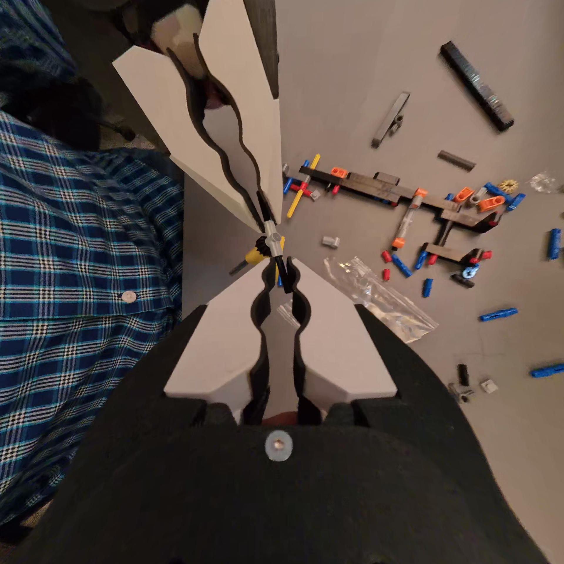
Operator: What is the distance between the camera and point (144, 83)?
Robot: 10.9 centimetres
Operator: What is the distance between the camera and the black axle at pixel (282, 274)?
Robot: 14.0 centimetres
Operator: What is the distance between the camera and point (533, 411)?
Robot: 17.8 centimetres
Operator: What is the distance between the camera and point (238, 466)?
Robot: 4.6 centimetres
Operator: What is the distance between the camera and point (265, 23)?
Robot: 10.4 centimetres
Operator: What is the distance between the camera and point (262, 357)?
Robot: 7.3 centimetres
